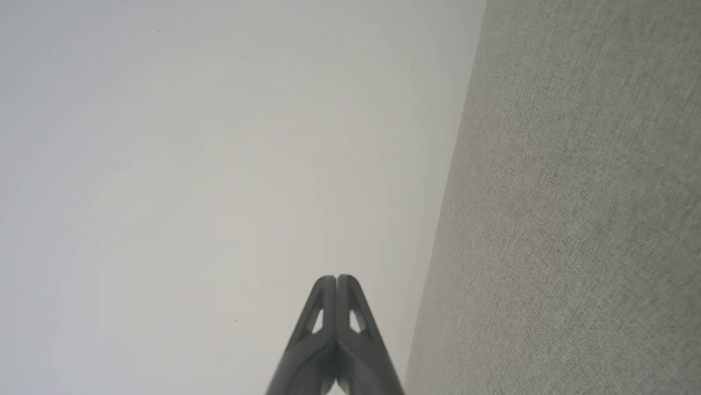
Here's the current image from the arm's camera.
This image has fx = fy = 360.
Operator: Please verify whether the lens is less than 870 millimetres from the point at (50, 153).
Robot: yes
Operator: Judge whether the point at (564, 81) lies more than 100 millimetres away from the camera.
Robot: yes
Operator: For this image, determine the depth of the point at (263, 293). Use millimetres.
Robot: 589 millimetres
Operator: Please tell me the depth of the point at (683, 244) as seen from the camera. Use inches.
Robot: 5.1 inches
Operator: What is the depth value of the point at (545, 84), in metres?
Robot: 0.215 metres
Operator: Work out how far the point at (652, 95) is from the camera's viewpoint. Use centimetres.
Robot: 14.4 centimetres
